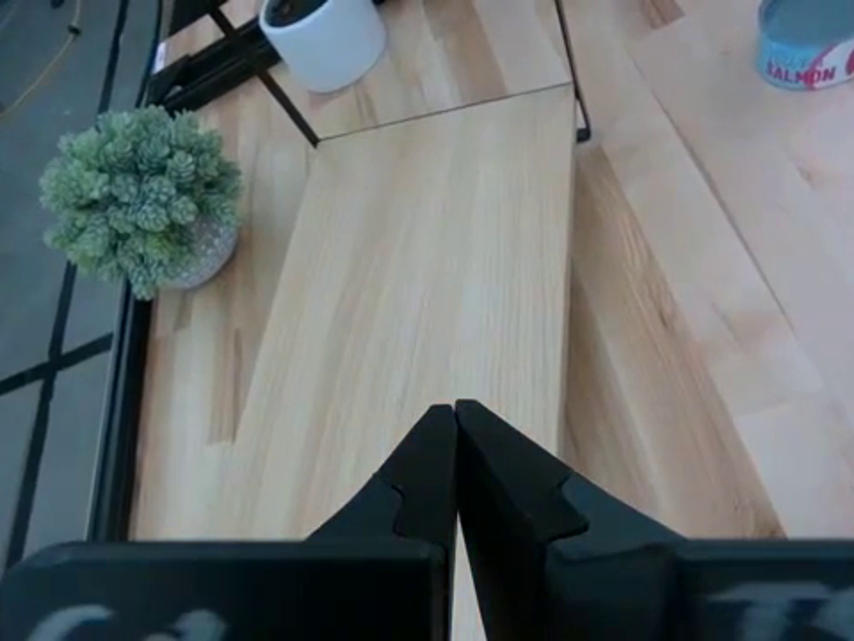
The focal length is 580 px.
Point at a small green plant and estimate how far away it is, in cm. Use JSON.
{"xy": [139, 177], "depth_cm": 41.2}
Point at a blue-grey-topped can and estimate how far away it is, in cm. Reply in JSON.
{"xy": [821, 34], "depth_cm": 31.7}
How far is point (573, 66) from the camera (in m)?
0.436
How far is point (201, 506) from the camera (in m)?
0.397
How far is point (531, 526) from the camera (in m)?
0.062
